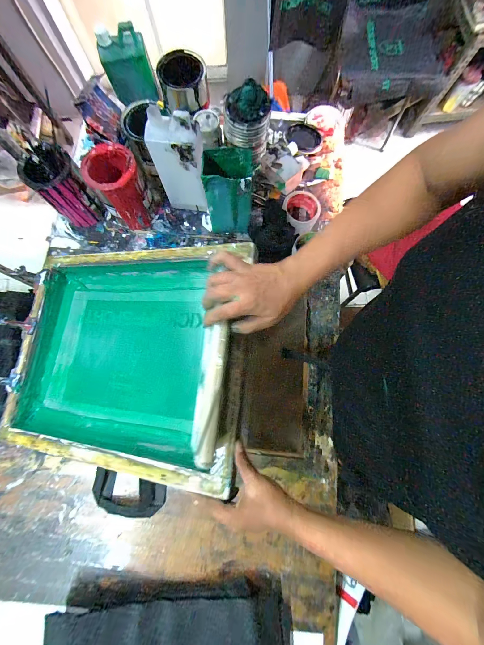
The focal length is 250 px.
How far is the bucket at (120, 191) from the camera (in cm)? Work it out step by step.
Edges: (83, 158), (150, 227)
True size ≈ 21.9 cm
Size in pixels = √((150 - 83)² + (227 - 158)²) = 96 px
Distance from the camera = focal length · true size / size in pixels = 250 · 21.9 / 96 = 57.0 cm
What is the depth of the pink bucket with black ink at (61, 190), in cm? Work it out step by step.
Edges: (27, 151), (104, 218)
True size ≈ 23.5 cm
Size in pixels = √((104 - 27)² + (218 - 151)²) = 102 px
Distance from the camera = focal length · true size / size in pixels = 250 · 23.5 / 102 = 57.6 cm
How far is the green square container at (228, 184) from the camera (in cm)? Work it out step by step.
Edges: (227, 146), (225, 234)
True size ≈ 19.0 cm
Size in pixels = √((227 - 225)² + (234 - 146)²) = 88 px
Distance from the camera = focal length · true size / size in pixels = 250 · 19.0 / 88 = 54.0 cm
